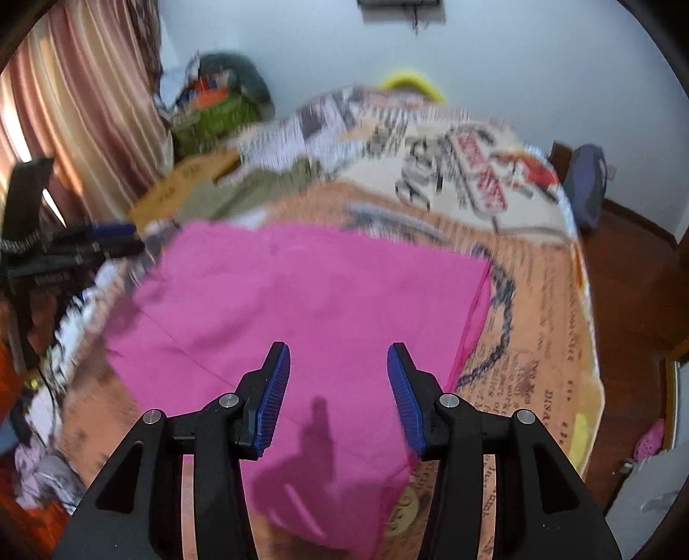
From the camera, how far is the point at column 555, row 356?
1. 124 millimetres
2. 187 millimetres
2.

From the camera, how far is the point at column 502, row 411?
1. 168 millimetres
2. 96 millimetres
1.

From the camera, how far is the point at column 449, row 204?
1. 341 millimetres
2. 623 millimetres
1.

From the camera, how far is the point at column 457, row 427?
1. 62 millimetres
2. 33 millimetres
1.

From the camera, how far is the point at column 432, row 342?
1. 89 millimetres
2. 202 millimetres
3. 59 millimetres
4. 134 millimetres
2.

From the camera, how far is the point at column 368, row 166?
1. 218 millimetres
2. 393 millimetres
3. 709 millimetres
2.

